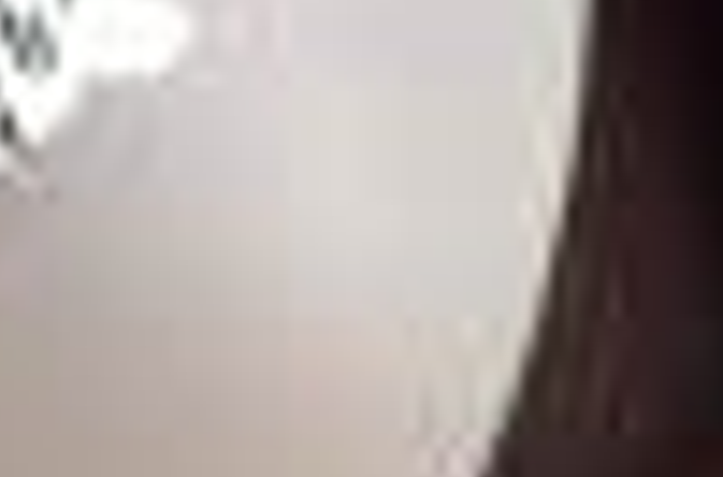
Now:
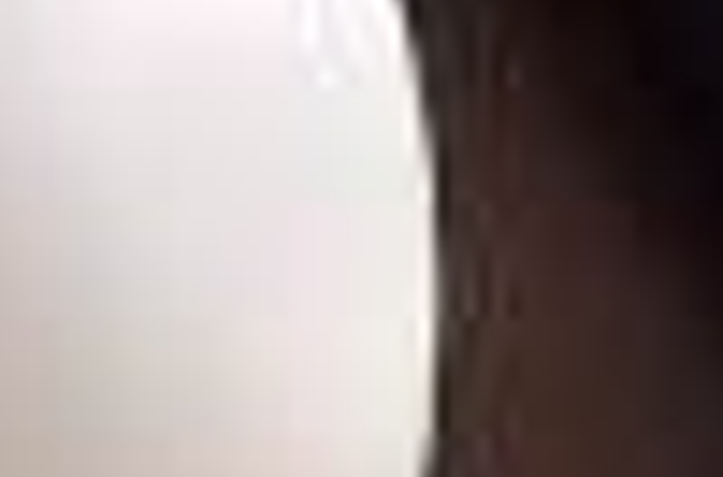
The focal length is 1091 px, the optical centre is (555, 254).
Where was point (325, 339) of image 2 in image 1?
[447, 227]
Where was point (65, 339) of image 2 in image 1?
[203, 196]
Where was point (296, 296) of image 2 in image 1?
[428, 178]
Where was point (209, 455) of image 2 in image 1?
[325, 334]
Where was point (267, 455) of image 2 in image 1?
[377, 340]
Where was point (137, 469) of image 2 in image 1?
[254, 342]
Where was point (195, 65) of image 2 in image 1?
out of view
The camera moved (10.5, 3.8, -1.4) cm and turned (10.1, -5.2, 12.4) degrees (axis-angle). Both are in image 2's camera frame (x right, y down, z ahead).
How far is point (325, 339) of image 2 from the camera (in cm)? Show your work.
Match in image 1: (447, 227)
Lens distortion: small
Without the rotation = (447, 227) rotated by (-10.1, 5.2, -12.4) degrees = (563, 432)
Parallax in x = 563 - 325 = 238 px
Pixels from centre = 563 - 555 = 8 px
Depth = (focal length * move right - pixels from centre * move ahead) / parallax = (1091 * 10.5 - 8 * (-1.4)) / 238 = (11455.5 - (-11.2)) / 238 = 11466.7 / 238 = 48.2 cm
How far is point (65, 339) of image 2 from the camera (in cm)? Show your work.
Match in image 1: (203, 196)
Lens distortion: too large to triangulate
Depth by eye ~ 40.5 cm
